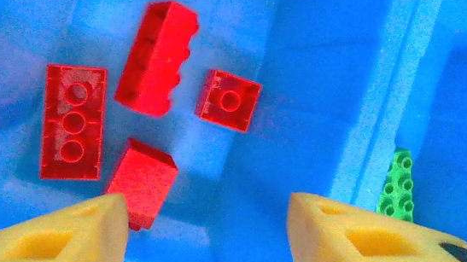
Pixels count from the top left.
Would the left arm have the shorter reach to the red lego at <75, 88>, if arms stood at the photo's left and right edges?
yes

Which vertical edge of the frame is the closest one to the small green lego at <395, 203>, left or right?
right

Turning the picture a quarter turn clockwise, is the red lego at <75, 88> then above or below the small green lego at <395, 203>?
above

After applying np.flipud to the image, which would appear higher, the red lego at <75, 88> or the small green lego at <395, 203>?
the small green lego

